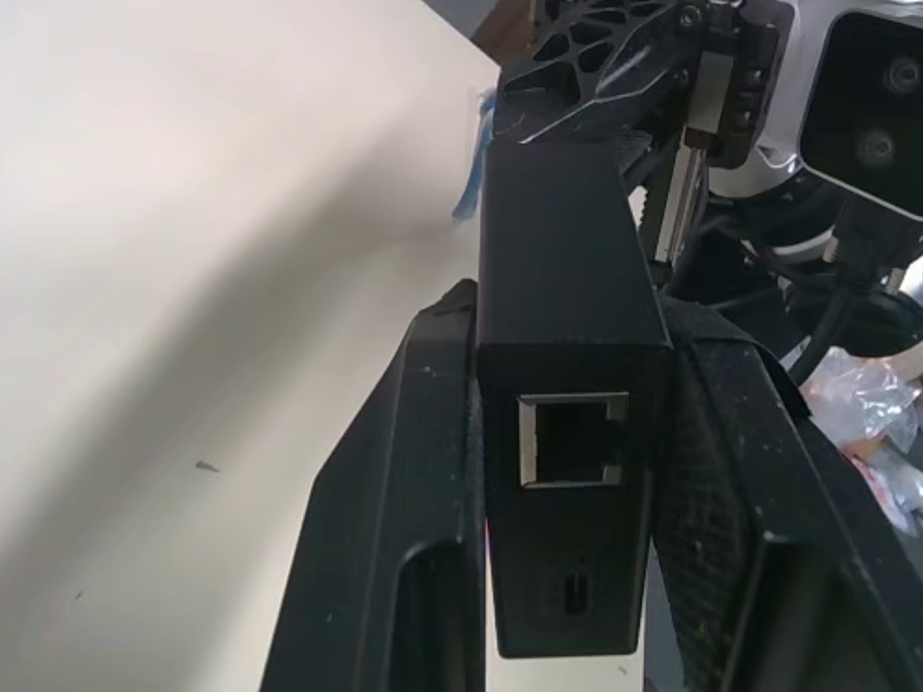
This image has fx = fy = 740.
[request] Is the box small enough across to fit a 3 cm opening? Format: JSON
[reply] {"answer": true}
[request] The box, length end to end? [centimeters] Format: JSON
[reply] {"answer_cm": 6.7}
